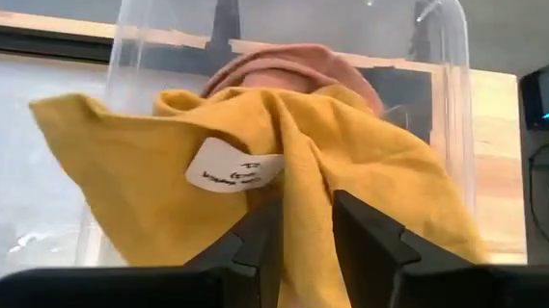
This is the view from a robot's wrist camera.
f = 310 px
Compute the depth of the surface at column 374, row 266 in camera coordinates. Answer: 7.0 cm
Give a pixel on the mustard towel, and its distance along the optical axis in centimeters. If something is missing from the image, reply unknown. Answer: column 256, row 140, 15.5 cm
